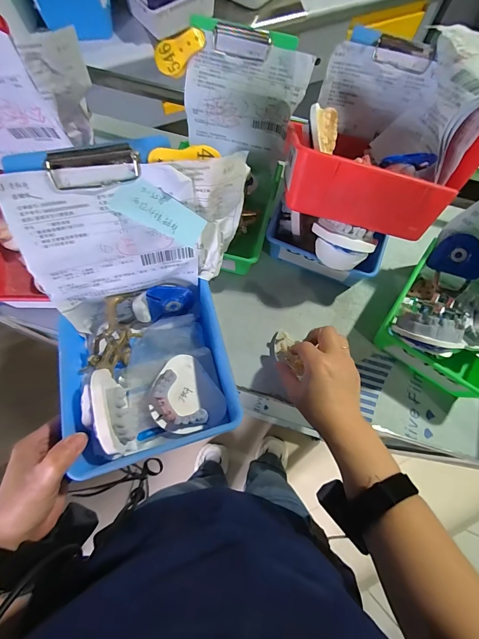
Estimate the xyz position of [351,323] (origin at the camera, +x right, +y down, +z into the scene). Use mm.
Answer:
(160, 5, 461)

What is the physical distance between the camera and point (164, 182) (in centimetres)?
26.8

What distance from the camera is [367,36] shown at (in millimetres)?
372

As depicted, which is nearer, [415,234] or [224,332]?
[415,234]

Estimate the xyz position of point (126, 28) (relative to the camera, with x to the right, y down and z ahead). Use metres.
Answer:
(-0.267, -0.686, 0.762)

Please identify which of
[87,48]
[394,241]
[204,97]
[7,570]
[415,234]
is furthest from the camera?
[87,48]

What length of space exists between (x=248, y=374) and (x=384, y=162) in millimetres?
290

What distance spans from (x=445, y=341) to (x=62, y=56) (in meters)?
0.464

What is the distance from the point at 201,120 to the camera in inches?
16.93

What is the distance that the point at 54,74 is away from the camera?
0.930 ft

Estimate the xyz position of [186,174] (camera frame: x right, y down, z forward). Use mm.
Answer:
(-44, -120, 266)

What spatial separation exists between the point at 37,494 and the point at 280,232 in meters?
0.394

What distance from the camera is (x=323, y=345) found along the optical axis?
0.368 m

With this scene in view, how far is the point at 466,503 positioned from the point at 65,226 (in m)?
1.462

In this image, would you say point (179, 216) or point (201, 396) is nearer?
point (179, 216)

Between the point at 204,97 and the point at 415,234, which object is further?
the point at 204,97

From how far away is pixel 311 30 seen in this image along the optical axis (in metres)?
0.859

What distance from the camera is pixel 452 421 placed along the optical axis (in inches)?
16.63

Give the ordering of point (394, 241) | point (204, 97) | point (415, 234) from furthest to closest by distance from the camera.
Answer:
point (394, 241) > point (204, 97) > point (415, 234)

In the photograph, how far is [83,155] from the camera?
24.7cm

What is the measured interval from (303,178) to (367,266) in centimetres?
16.3

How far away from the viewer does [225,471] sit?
120.8cm

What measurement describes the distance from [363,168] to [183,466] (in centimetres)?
115.3
